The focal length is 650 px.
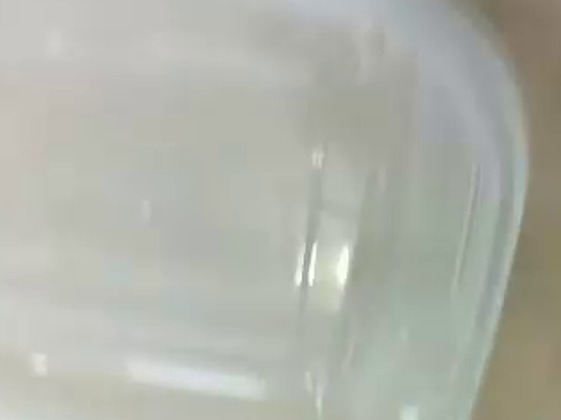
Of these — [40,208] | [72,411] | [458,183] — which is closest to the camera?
[458,183]

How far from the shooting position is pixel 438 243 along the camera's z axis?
22.2 centimetres

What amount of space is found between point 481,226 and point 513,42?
65 millimetres

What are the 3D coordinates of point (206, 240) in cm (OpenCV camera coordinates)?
(-2.7, 1.1, 23.8)

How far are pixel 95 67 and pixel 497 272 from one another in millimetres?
158

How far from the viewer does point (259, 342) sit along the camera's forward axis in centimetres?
25.4

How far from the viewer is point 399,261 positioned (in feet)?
0.748

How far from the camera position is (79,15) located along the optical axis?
20.7 centimetres

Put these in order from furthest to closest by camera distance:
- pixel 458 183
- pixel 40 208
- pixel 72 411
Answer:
pixel 72 411 → pixel 40 208 → pixel 458 183

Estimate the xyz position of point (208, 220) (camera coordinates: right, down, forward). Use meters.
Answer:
(-0.026, 0.004, 0.234)

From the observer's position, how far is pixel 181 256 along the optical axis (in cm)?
24.3

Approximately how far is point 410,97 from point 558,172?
56 millimetres

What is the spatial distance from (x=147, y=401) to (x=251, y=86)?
0.503ft

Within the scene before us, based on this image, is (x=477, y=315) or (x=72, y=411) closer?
(x=477, y=315)

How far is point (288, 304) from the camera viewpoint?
0.802ft

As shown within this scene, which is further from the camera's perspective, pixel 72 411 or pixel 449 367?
pixel 72 411

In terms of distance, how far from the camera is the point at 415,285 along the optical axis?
0.759ft

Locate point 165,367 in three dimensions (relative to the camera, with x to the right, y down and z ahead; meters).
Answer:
(-0.050, 0.066, 0.270)

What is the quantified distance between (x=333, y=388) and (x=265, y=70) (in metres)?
0.132

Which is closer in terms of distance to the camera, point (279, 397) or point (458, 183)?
point (458, 183)

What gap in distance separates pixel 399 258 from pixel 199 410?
0.387 ft

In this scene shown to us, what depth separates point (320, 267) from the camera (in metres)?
0.234

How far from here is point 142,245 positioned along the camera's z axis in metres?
0.244
